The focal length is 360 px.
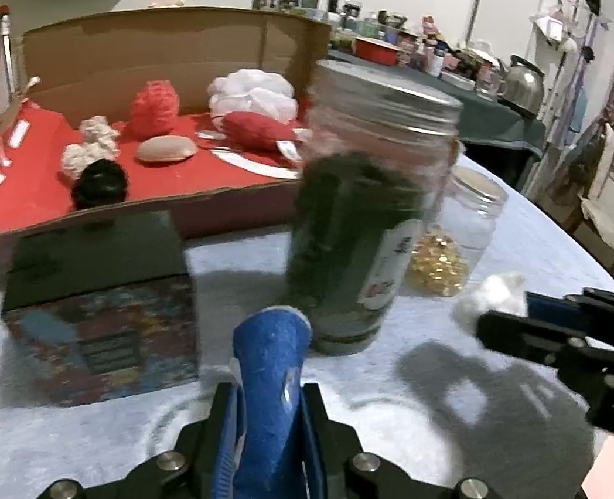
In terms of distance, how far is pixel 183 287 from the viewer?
0.11 metres

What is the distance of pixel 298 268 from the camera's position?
0.16 m

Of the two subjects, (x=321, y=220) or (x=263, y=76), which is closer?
(x=321, y=220)

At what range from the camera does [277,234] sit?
23.8 centimetres

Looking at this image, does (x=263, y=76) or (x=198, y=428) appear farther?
(x=263, y=76)

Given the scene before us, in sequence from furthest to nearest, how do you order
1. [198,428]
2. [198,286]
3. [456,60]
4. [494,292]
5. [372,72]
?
[456,60] > [198,286] > [494,292] > [372,72] > [198,428]

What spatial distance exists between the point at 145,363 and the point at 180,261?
0.05 metres

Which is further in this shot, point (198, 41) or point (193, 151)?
point (198, 41)

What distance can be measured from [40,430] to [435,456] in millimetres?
175

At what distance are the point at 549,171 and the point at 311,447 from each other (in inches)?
111.43

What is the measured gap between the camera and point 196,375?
0.14 m

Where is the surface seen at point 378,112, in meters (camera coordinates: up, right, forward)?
(0.044, 0.024, 0.109)

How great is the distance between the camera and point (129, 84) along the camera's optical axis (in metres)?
0.35

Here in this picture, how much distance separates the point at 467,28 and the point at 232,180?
2.16 meters

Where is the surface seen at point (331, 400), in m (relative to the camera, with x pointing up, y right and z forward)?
(-0.067, 0.012, 0.151)

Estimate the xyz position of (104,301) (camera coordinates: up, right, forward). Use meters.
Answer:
(-0.015, -0.062, 0.098)

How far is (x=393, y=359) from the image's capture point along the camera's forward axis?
0.18 meters

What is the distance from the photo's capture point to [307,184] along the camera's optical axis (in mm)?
142

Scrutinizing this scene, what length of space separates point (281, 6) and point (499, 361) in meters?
1.49

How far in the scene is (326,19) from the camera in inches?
48.37

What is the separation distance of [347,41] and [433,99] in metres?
1.32

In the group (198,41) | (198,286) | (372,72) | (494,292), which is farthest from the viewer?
(198,41)

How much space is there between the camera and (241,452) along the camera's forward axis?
94 millimetres
